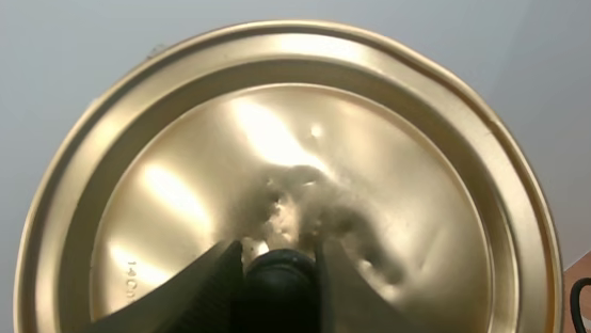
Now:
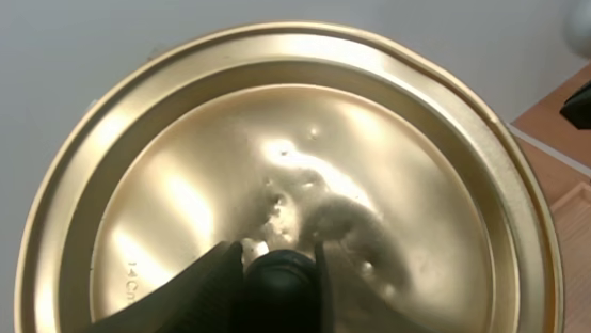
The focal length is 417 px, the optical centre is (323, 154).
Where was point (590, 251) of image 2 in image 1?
out of view
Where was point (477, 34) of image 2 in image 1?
[566, 147]
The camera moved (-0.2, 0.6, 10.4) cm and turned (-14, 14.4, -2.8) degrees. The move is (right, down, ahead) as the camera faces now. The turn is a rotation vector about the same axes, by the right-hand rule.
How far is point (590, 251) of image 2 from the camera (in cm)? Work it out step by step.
Match in image 1: out of view, so can't triangulate
Estimated depth ≈ 48.8 cm
